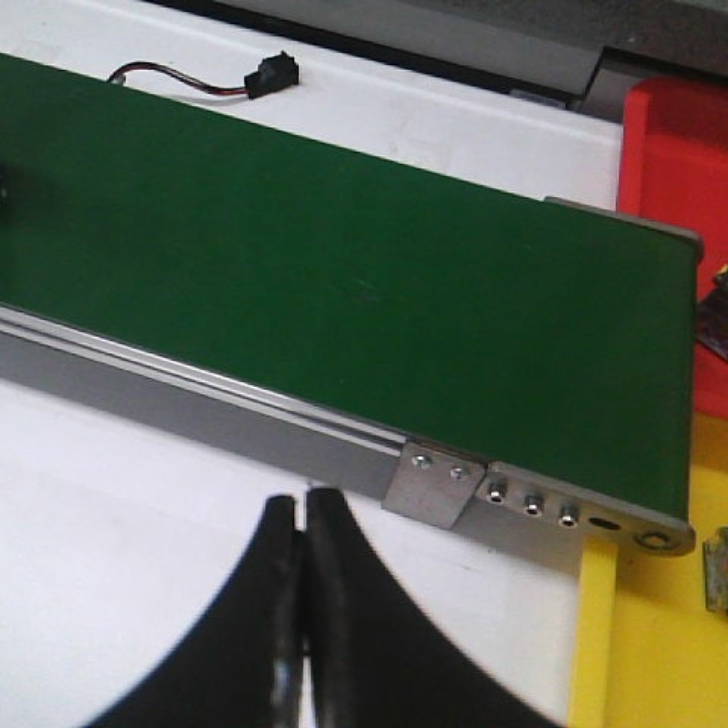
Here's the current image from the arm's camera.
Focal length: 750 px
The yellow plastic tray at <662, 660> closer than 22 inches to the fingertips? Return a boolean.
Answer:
true
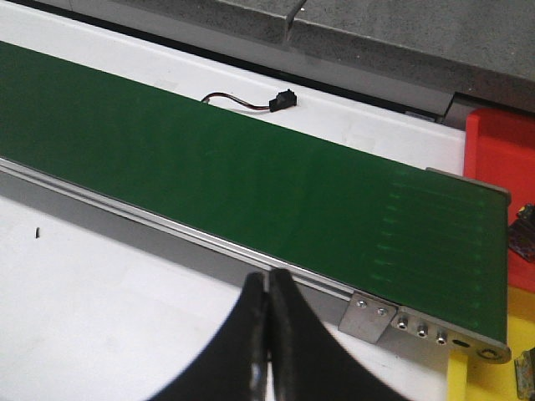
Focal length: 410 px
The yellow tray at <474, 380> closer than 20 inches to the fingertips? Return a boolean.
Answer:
true
